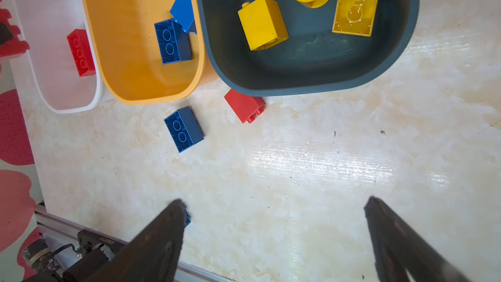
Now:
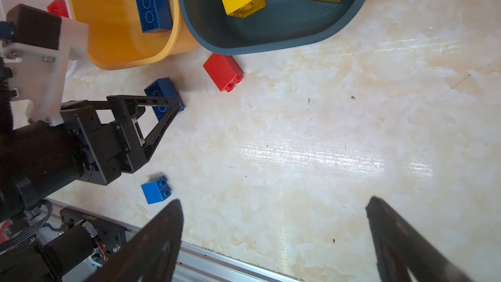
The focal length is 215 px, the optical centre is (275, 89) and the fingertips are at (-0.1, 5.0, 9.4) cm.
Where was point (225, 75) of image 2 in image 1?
[247, 107]
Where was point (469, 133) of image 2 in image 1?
out of view
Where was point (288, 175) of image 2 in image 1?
[313, 208]
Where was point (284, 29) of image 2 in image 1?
[309, 63]
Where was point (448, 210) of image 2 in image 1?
[488, 252]
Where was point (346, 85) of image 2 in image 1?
[375, 119]
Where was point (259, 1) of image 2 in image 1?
[282, 35]
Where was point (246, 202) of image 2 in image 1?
[269, 233]
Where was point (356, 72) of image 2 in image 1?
[386, 106]
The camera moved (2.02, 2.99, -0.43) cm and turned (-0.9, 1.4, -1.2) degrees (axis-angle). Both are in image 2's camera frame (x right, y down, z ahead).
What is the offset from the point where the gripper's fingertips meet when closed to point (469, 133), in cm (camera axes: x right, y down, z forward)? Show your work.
Match in image 1: out of view, so can't triangulate
Estimated depth: about 18.5 cm
Right of the camera: about 16.8 cm
Down from the camera: about 3.6 cm
Offset = (right, down, depth) - fingertips = (16.8, 3.6, 18.5) - (-0.1, 5.0, 9.4) = (16.9, -1.4, 9.1) cm
Between the fingers? no
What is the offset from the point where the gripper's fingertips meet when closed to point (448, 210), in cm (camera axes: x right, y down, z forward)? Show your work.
Match in image 1: (488, 252)
Lens distortion: small
Corrected for the turn = (488, 252) rotated by (0.9, -1.4, 1.2) degrees = (472, 247)
Shift in y = 247 - 210 = 37 px
Pixels from centre = 247 - 89 = 158 px
Depth = (focal length * move down - pixels from centre * move ahead) / shift = (215 * 2.99 - 158 * (-0.43)) / 37 = (642.85 - (-67.94)) / 37 = 710.79 / 37 = 19.2 cm
Right of the camera: about 15.5 cm
Down from the camera: about 10.2 cm
Offset = (right, down, depth) - fingertips = (15.5, 10.2, 19.2) - (-0.1, 5.0, 9.4) = (15.6, 5.2, 9.8) cm
Between the fingers? no
